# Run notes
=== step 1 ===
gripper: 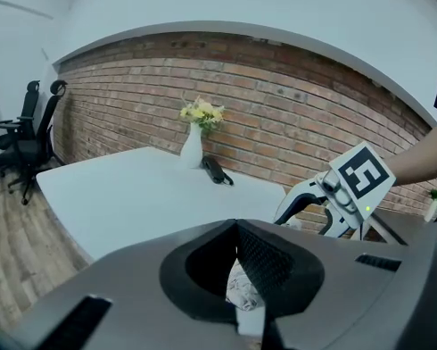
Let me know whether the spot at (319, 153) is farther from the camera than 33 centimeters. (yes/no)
yes

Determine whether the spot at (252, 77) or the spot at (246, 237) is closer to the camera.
the spot at (246, 237)

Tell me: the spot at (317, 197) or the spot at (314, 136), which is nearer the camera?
the spot at (317, 197)

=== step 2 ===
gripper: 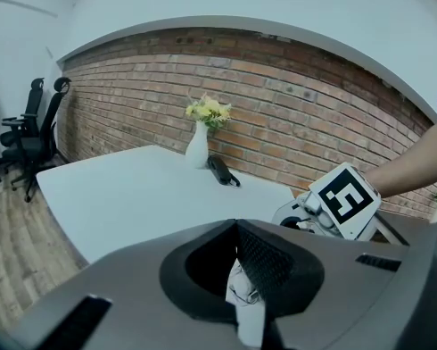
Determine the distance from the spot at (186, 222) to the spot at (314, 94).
70.3 centimeters

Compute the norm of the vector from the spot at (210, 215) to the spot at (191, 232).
28.1 centimeters

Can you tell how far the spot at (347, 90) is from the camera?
38.4 centimeters

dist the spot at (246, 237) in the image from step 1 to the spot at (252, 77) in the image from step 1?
67.7 centimeters

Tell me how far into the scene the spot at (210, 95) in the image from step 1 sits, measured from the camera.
60.2 centimeters

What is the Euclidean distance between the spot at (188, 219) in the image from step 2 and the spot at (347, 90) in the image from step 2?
83.4 centimeters

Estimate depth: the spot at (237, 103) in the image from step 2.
56.8 centimeters

